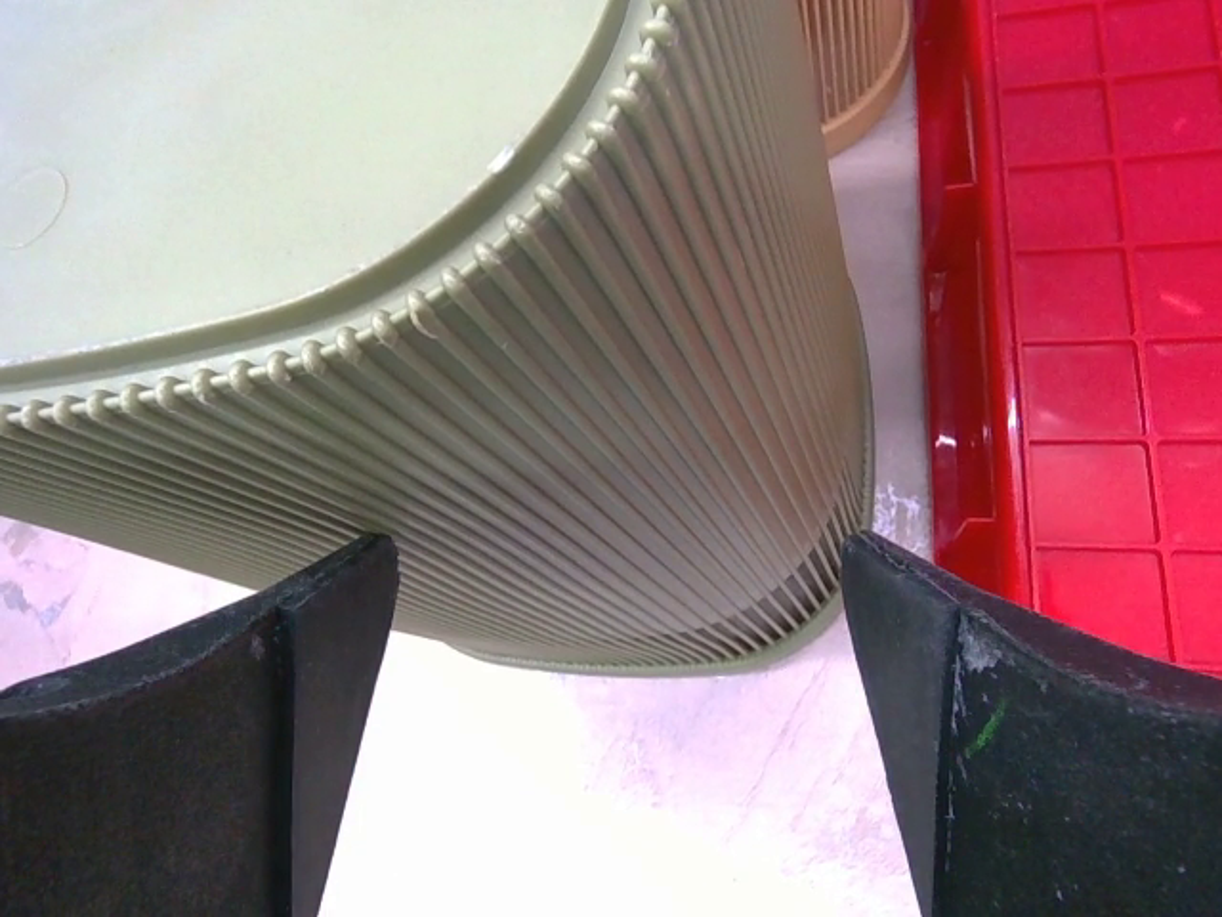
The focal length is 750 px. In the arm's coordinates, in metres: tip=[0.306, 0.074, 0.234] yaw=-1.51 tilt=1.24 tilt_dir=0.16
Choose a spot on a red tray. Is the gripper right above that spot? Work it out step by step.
Red tray: pixel (1072, 115)
Where the gripper would land: (665, 582)
Gap right in the picture ≈ 0.149 m
Gap up in the picture ≈ 0.198 m
Picture right, in the arm's axes = (cos(yaw), sin(yaw)) = (cos(-1.51), sin(-1.51)) = (0.061, -0.998)
Picture up, in the arm's axes = (-sin(yaw), cos(yaw)) = (0.998, 0.061)
Move = gap right · picture right + gap up · picture up = 0.149 · (0.061, -0.998) + 0.198 · (0.998, 0.061) = (0.207, -0.137) m
Target = tip + move = (0.306, 0.074) + (0.207, -0.137) = (0.513, -0.063) m
Distance to move = √(0.207² + (-0.137)²) = 0.248 m
Lined up (within 0.02 m)? 0.248 ≥ 0.02, so no
